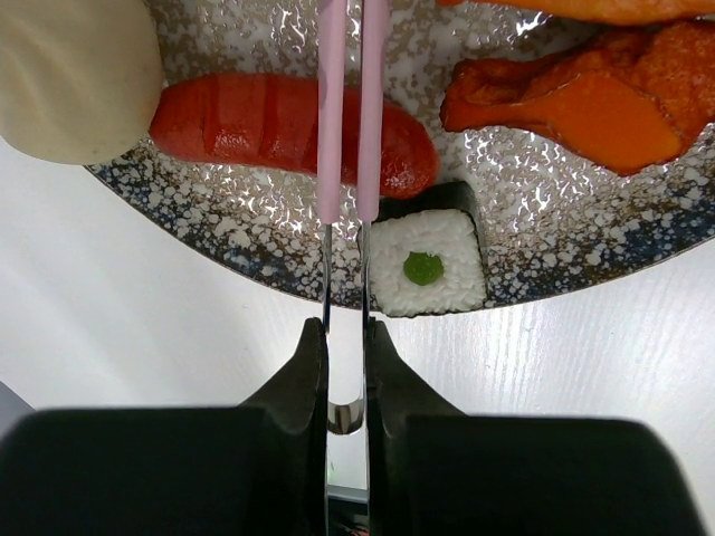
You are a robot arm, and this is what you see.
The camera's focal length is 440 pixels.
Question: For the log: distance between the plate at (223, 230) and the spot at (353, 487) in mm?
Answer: Around 113 millimeters.

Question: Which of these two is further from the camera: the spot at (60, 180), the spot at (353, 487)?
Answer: The spot at (60, 180) sits farther back.

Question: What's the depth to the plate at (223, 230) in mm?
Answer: 179 millimeters.

